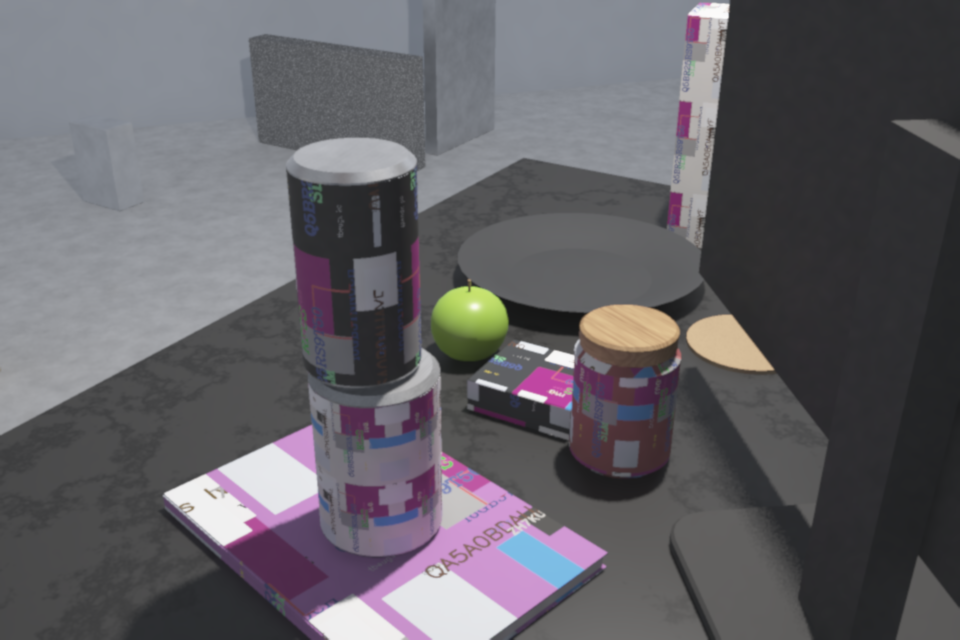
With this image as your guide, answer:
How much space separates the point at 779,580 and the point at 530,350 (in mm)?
275

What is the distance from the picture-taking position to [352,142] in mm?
521

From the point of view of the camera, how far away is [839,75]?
52.7 cm

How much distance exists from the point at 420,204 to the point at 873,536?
2719mm

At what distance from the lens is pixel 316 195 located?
1.579 feet

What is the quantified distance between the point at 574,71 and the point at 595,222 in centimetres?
355.4

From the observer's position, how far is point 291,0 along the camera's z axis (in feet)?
12.687

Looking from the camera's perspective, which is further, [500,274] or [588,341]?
[500,274]

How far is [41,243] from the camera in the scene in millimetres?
2821

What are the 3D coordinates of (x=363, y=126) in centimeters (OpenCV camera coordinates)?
(-39.9, -66.2, 339.7)

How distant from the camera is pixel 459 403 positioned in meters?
0.751

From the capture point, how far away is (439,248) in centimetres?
101.9

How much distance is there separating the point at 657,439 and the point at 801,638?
16.5cm

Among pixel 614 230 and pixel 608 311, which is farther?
pixel 614 230

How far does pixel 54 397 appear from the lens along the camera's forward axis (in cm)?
207.9

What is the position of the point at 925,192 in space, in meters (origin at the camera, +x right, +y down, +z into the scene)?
(0.182, -0.052, 0.405)

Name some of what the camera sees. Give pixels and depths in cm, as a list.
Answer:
- can [379,462]: 54.2 cm
- jar [624,390]: 62.9 cm
